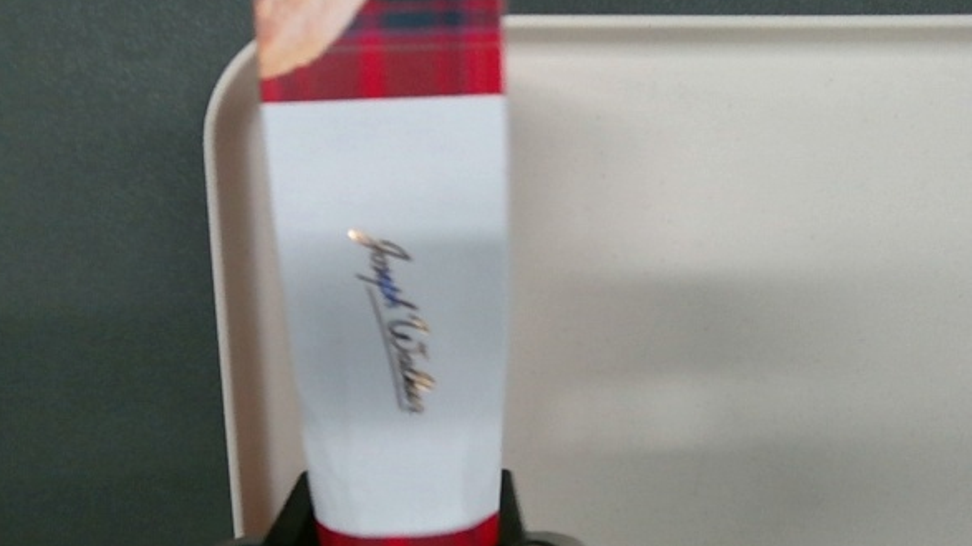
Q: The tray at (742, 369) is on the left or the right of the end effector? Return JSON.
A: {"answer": "right"}
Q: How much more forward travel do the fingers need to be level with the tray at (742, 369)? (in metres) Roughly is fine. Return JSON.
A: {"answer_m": 0.05}
